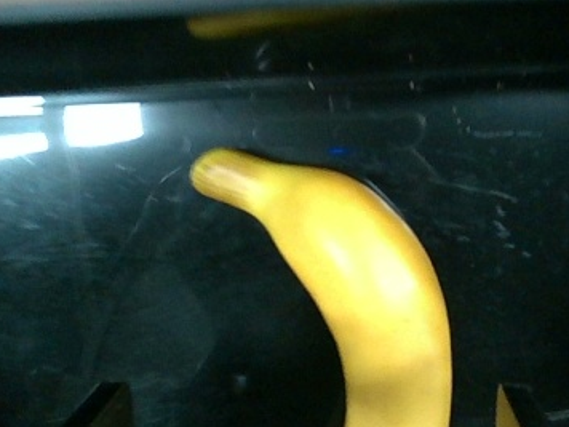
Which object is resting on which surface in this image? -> The banana is resting on the dark, reflective surface.
Which one is less deep in the scene, the spot at pixel column 163, row 152 or the banana @ column 373, row 354? -> The banana @ column 373, row 354.
Can you tell me which is farther away, the spot at pixel column 37, row 291 or the spot at pixel column 400, row 298? -> The spot at pixel column 37, row 291.
What's the camera's distance to the spot at pixel column 147, row 367, in inches? -> 9.4 inches.
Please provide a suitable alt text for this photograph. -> A yellow banana lies on a glossy black surface.
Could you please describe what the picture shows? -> The picture shows a close view of a curved yellow banana, partly cut off by the lower edge of the frame, on a dark, shiny, scratched surface that reflects bright lights.
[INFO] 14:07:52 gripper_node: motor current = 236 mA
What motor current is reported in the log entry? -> 236 mA
